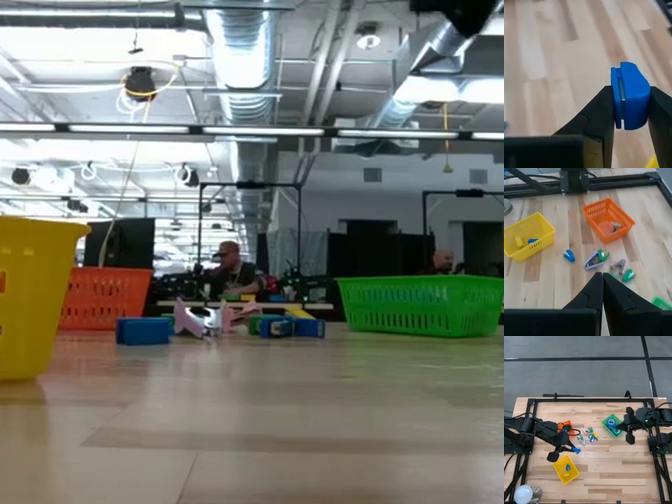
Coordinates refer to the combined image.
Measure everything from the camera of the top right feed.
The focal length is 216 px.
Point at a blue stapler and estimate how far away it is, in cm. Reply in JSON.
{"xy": [628, 96], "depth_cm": 8.9}
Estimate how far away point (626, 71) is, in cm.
10.7
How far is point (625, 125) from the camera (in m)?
0.09
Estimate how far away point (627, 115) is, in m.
0.09
